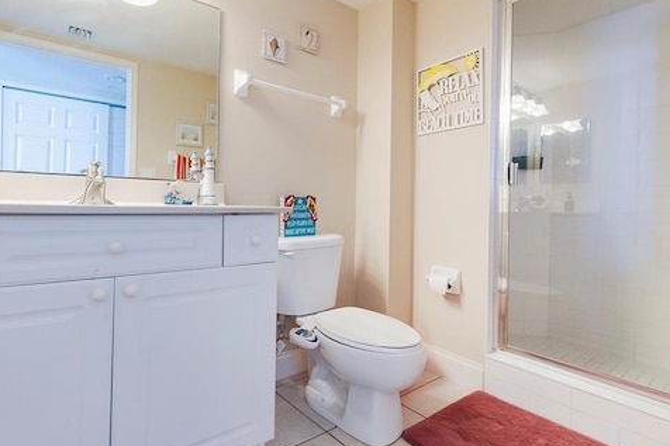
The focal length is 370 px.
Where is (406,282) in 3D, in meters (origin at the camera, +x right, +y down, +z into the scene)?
(0.39, 0.33, 2.17)

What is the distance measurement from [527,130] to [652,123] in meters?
0.52

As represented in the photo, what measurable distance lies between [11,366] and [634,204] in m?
2.48

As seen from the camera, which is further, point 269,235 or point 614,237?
point 614,237

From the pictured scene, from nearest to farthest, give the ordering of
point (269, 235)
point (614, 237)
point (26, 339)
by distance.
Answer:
point (26, 339) < point (269, 235) < point (614, 237)

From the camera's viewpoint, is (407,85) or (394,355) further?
(407,85)

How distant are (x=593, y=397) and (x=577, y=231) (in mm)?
899

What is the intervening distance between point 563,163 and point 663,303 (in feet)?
2.49

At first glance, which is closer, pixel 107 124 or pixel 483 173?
pixel 107 124

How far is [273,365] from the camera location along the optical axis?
124 cm

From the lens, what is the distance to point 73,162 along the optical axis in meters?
1.23

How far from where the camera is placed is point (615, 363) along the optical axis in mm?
1900

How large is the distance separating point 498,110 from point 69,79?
6.22 feet

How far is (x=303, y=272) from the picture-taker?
1658 millimetres

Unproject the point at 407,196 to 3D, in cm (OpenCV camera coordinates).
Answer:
(40, -16, 215)

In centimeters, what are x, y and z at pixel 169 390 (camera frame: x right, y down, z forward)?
(-46, 46, 101)

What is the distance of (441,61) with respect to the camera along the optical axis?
79.9 inches

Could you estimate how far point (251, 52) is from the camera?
170 centimetres

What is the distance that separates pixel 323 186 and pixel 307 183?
0.36ft

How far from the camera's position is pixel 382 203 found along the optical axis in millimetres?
2080

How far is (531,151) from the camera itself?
1971 millimetres

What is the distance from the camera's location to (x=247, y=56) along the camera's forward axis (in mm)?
1686

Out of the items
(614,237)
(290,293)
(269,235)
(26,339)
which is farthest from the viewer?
(614,237)
